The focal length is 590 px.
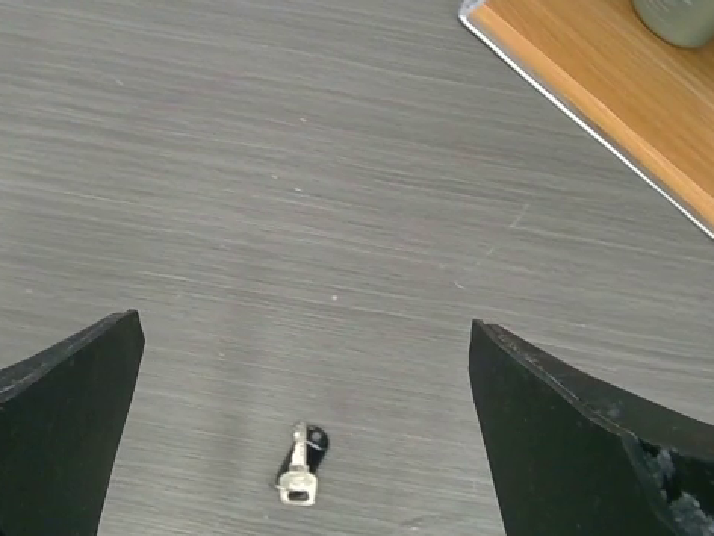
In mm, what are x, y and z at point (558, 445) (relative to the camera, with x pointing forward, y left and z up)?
(99, -33, -29)

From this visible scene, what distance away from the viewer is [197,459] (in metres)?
0.385

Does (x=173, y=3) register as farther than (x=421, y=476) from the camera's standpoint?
Yes

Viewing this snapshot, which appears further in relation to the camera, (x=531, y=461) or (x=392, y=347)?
(x=392, y=347)

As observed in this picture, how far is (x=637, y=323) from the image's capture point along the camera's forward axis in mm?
467

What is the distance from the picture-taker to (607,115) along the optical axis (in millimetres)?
513

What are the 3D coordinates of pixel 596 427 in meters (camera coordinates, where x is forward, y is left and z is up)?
(0.086, -0.034, -0.022)

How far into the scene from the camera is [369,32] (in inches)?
20.38

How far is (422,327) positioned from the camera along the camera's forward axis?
1.438ft

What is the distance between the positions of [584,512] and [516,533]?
0.106 feet

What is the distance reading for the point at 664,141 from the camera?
1.677ft

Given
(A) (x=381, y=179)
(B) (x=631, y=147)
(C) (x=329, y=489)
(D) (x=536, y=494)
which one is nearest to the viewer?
(D) (x=536, y=494)

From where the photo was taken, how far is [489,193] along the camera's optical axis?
1.587 ft

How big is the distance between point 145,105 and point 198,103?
0.138 ft

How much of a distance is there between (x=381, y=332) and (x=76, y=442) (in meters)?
0.333

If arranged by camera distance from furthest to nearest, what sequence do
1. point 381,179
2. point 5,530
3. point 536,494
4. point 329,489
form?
1. point 381,179
2. point 329,489
3. point 536,494
4. point 5,530

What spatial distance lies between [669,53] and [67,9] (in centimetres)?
52.8

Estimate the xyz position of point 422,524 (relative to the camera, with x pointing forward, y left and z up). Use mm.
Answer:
(395, -43, -169)

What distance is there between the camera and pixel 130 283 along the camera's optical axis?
0.415 metres

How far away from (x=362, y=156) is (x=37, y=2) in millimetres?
308

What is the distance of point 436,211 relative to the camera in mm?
471

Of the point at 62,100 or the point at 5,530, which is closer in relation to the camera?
the point at 5,530

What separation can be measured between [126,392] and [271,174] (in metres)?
0.338
